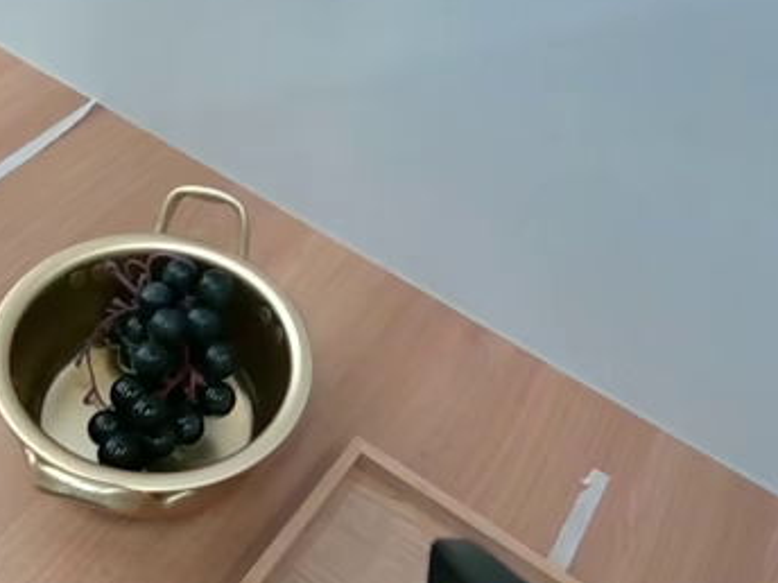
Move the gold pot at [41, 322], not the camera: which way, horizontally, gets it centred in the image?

Right.

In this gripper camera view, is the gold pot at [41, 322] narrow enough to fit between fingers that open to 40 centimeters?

Yep.

